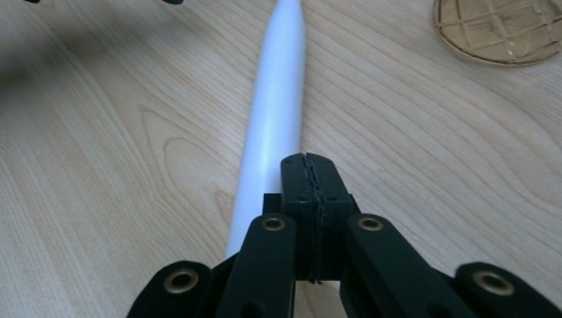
the spot at pixel [53, 167] compared to the handle at [279, 100], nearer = The handle at [279, 100].
the spot at pixel [526, 13] compared to the spot at pixel [308, 284], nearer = The spot at pixel [308, 284].
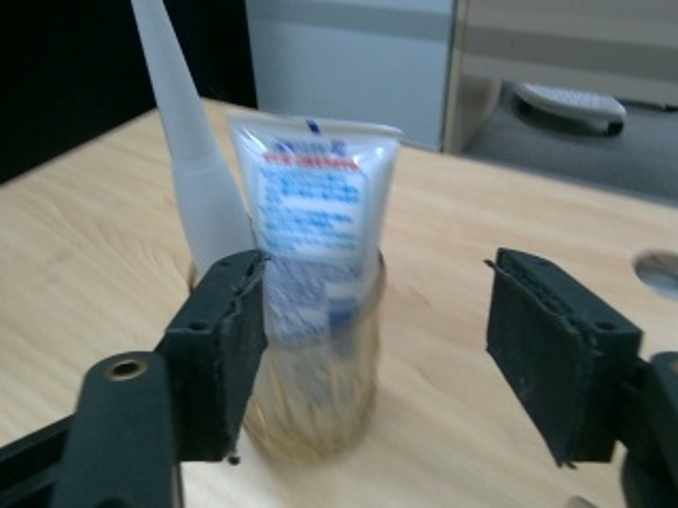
the spot at pixel [331, 339] compared to the nozzle at [181, 136], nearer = The nozzle at [181, 136].
the cup at [314, 358] compared to the spot at pixel [96, 58], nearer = The cup at [314, 358].
